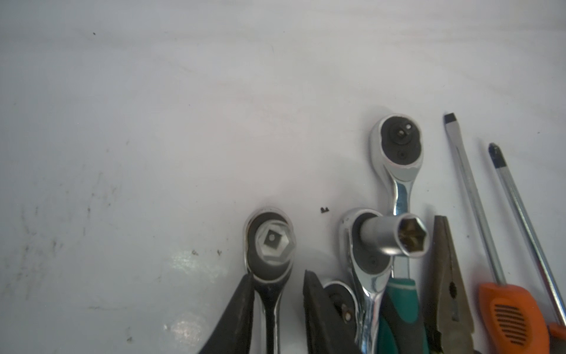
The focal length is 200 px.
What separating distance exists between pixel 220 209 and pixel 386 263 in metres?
0.094

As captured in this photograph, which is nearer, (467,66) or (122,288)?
(122,288)

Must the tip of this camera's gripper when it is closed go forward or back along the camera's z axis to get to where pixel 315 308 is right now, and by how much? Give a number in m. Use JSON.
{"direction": "back", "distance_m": 0.022}

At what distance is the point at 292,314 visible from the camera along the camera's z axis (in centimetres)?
10.9

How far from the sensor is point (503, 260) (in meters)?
0.124

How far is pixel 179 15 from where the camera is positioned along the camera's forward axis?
0.138 m

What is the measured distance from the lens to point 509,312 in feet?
0.337

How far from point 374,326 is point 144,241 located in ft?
0.426

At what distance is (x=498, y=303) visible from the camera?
0.105m

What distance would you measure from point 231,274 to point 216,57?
5.07 inches

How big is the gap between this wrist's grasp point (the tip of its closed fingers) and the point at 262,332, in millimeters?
30

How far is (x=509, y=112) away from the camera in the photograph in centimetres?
14.4

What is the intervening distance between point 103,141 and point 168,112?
0.133ft

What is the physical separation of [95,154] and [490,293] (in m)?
0.237

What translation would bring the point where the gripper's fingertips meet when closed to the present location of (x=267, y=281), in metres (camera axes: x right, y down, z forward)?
(-0.006, -0.001, 0.003)

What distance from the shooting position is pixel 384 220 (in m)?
0.087

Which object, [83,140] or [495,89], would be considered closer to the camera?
[83,140]

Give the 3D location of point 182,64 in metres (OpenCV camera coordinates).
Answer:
(-0.065, -0.067, 0.131)

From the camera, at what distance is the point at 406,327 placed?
9.8 centimetres

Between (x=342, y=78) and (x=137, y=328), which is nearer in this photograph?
(x=137, y=328)

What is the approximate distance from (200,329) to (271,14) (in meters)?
0.192

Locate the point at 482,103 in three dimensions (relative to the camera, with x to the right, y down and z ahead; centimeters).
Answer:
(14.7, -4.6, 14.4)

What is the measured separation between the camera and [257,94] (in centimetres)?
13.1

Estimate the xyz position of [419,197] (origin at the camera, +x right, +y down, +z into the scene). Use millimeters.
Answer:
(90, 15, 127)

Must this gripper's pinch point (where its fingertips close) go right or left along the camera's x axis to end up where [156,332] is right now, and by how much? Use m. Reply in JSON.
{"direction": "left", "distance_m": 0.064}
